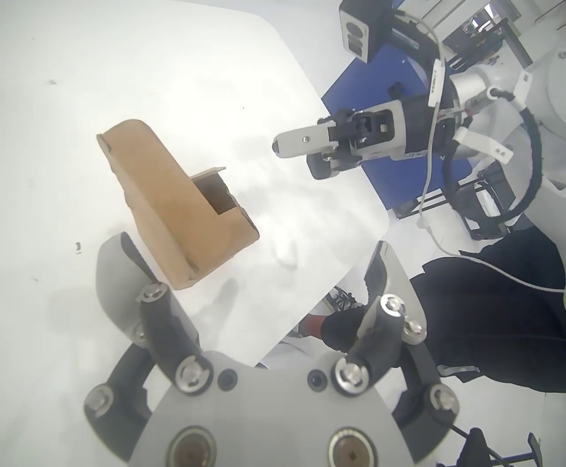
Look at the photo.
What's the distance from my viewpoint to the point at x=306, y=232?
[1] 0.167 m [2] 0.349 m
2

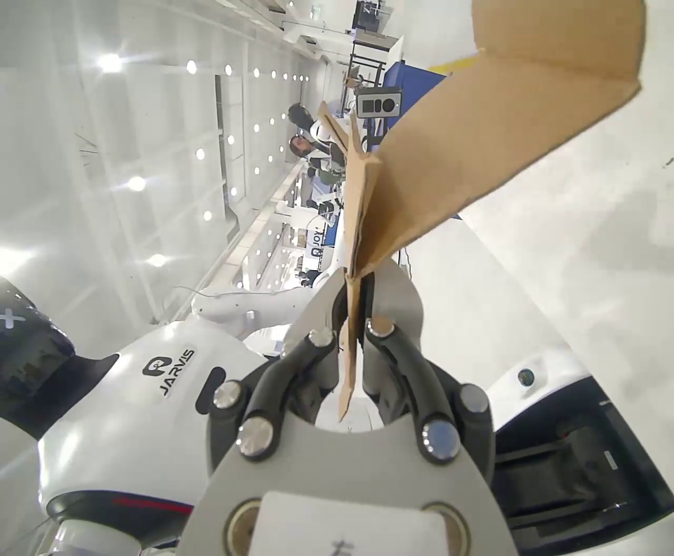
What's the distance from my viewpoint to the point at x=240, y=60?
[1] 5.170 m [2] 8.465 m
1

